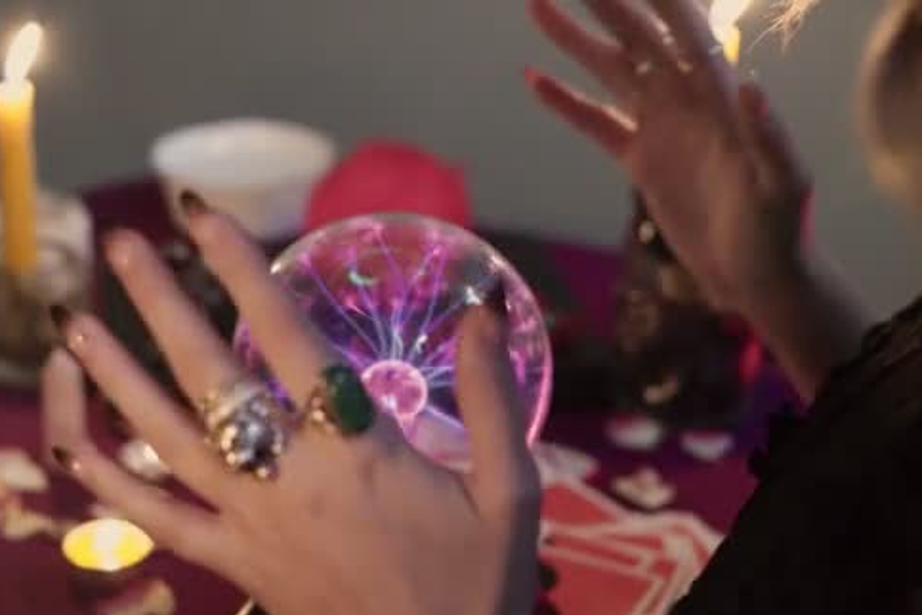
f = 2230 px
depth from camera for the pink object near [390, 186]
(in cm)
149.2 cm.
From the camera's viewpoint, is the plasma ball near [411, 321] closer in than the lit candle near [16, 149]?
Yes.
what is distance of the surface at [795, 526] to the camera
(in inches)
43.8 in.
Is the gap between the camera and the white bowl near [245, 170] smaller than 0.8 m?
No.
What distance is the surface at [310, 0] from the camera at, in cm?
177.5 cm.
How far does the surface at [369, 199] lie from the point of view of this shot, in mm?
1489 mm.
